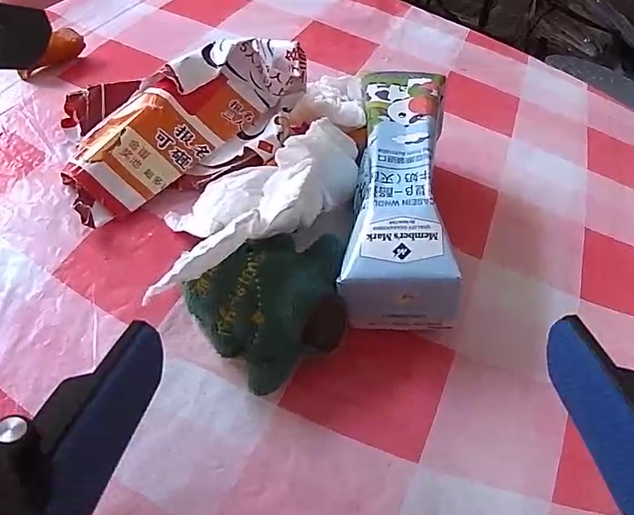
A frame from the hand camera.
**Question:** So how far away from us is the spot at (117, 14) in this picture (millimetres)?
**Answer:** Roughly 316 mm.

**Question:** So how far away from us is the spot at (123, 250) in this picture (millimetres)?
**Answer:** Roughly 205 mm.

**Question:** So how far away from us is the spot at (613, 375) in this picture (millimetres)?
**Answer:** Roughly 82 mm.

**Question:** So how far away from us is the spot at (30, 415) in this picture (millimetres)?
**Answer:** Roughly 154 mm.

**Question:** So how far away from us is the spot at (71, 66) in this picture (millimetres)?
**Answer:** Roughly 275 mm.

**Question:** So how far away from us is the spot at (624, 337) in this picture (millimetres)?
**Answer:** Roughly 205 mm.

